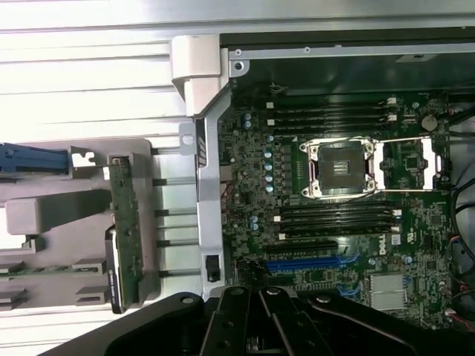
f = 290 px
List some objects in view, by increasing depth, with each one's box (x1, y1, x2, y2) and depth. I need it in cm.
- gray plastic block: [5, 189, 111, 234]; 22.9 cm
- blue plastic part: [0, 143, 69, 174]; 25.0 cm
- gray plastic block: [72, 258, 106, 275]; 34.7 cm
- gray plastic block: [76, 286, 109, 306]; 35.0 cm
- gray plastic block: [0, 236, 45, 257]; 35.6 cm
- green computer motherboard: [219, 93, 451, 329]; 35.8 cm
- blue plastic part: [266, 254, 359, 272]; 36.3 cm
- blue plastic part: [337, 285, 361, 297]; 36.3 cm

